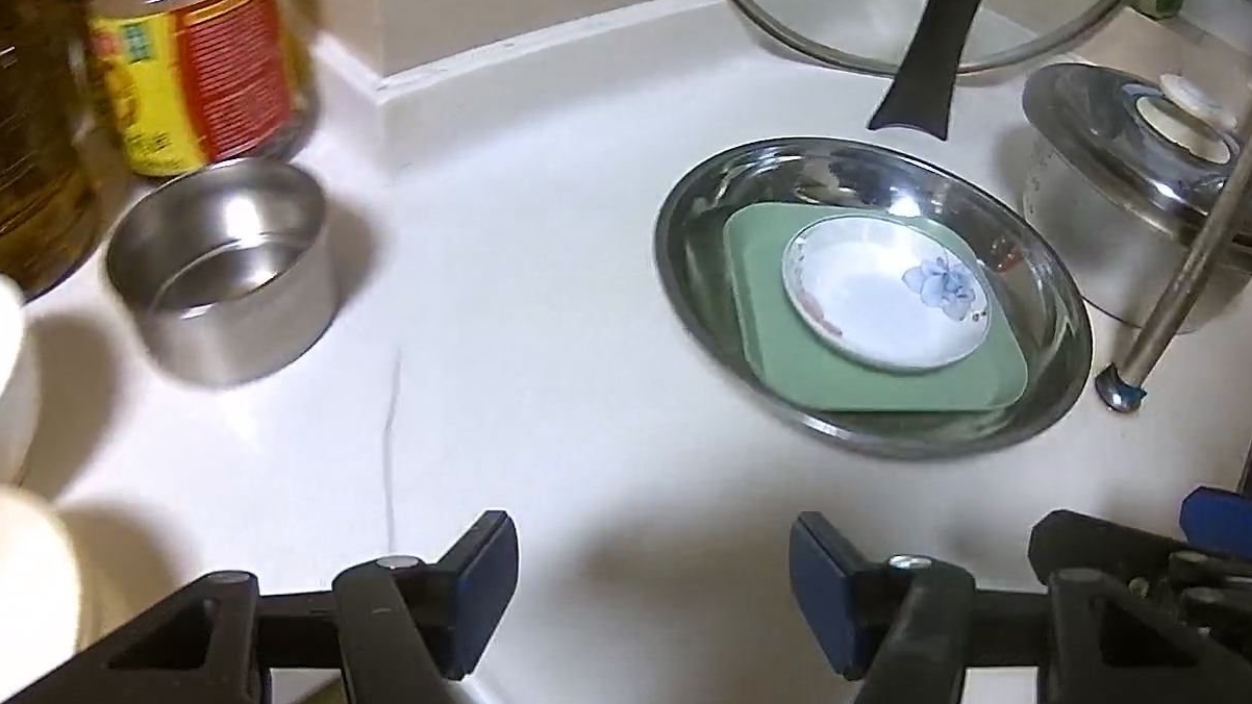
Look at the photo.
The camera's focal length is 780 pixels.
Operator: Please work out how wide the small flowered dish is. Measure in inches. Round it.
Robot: 4 inches.
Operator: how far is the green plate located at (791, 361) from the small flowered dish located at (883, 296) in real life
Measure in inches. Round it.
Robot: 3 inches.
